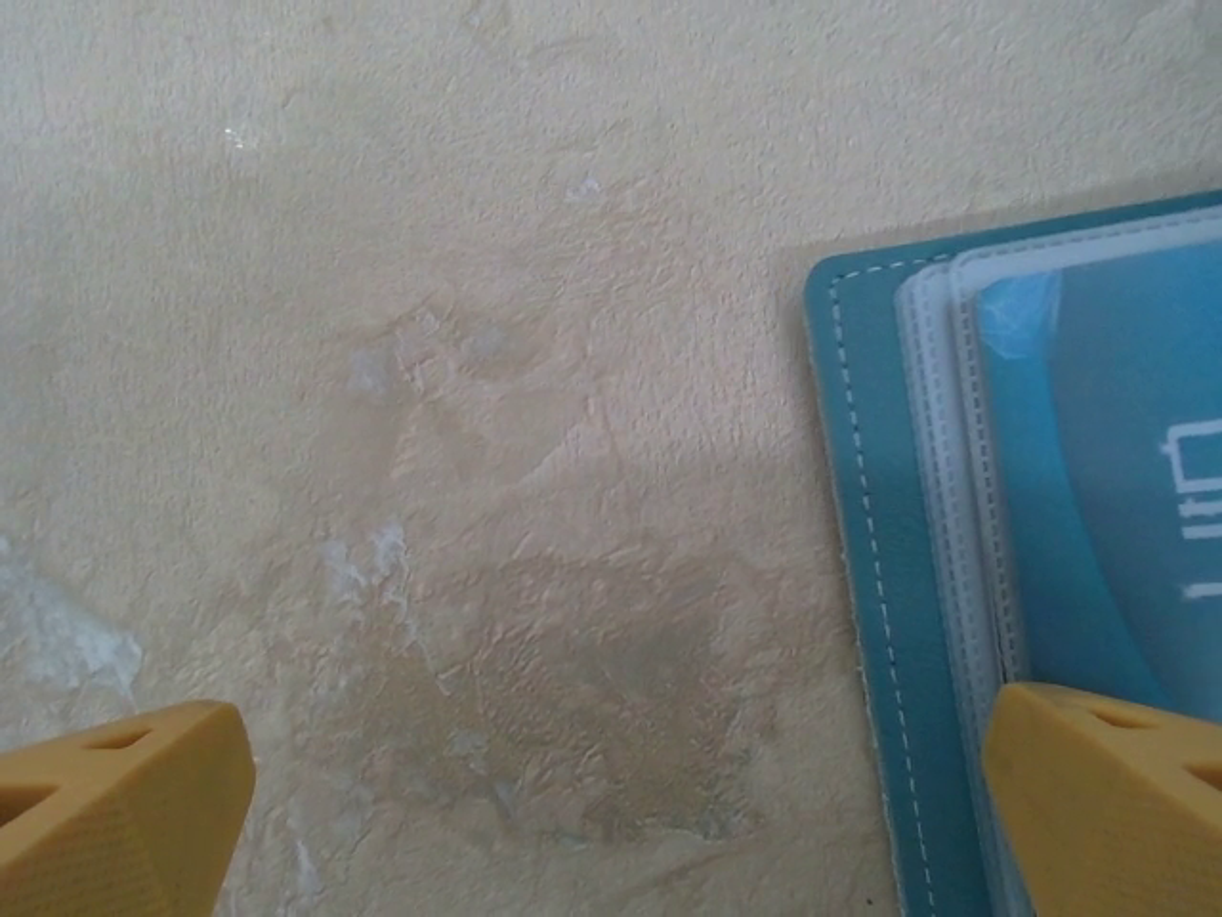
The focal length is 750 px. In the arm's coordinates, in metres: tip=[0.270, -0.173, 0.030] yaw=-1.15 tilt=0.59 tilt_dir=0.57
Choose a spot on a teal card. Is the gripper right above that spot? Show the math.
Teal card: pixel (1098, 497)
Spot straight below the gripper: (620, 700)
Error right in the picture ≈ 0.065 m
Error up in the picture ≈ 0.029 m
Picture right, in the arm's axes = (cos(yaw), sin(yaw)) = (cos(-1.15), sin(-1.15)) = (0.408, -0.913)
Picture up, in the arm's axes = (-sin(yaw), cos(yaw)) = (0.913, 0.408)
Move = error right × picture right + error up × picture up = 0.065 × (0.408, -0.913) + 0.029 × (0.913, 0.408) = (0.053, -0.048) m
Goal = tip + move = (0.270, -0.173) + (0.053, -0.048) = (0.323, -0.221) m
Distance to move = √(0.053² + (-0.048)²) = 0.072 m
Lined up (within 0.02 m)? 0.072 ≥ 0.02, so no
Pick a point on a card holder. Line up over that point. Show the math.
Card holder: pixel (869, 574)
Spot straight below the gripper: (620, 700)
Error right in the picture ≈ 0.036 m
Error up in the picture ≈ 0.019 m
Picture right, in the arm's axes = (cos(yaw), sin(yaw)) = (cos(-1.15), sin(-1.15)) = (0.408, -0.913)
Picture up, in the arm's axes = (-sin(yaw), cos(yaw)) = (0.913, 0.408)
Move = error right × picture right + error up × picture up = 0.036 × (0.408, -0.913) + 0.019 × (0.913, 0.408) = (0.032, -0.025) m
Goal = tip + move = (0.270, -0.173) + (0.032, -0.025) = (0.302, -0.198) m
Distance to move = √(0.032² + (-0.025)²) = 0.041 m
Already lined up (within 0.02 m)? 0.041 ≥ 0.02, so no
